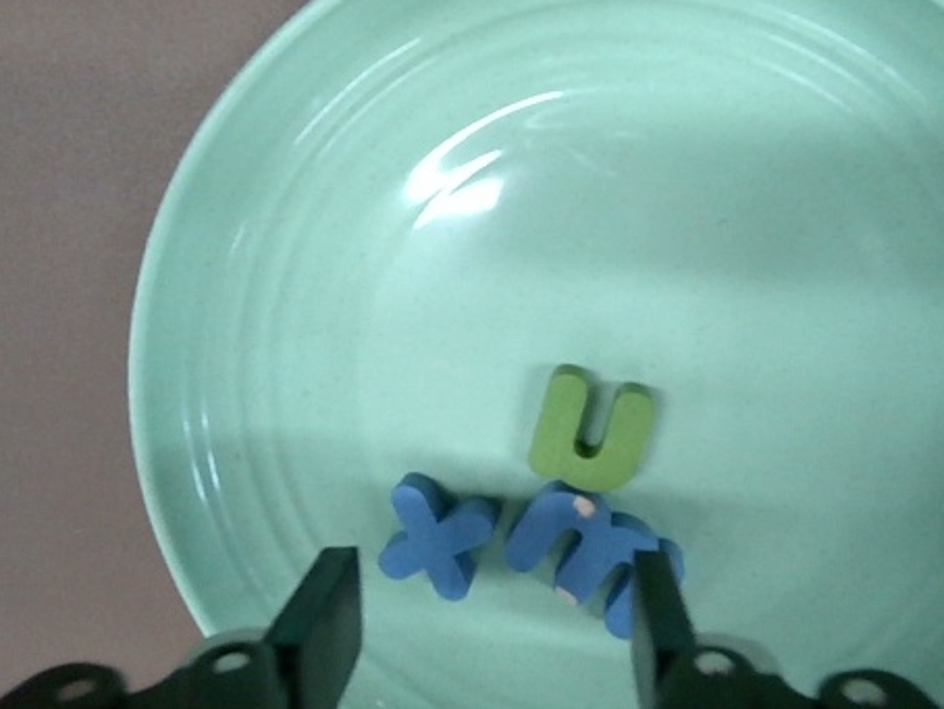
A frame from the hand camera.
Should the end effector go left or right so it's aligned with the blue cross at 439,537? Left!
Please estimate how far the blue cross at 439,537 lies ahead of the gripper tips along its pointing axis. 1.9 centimeters forward.
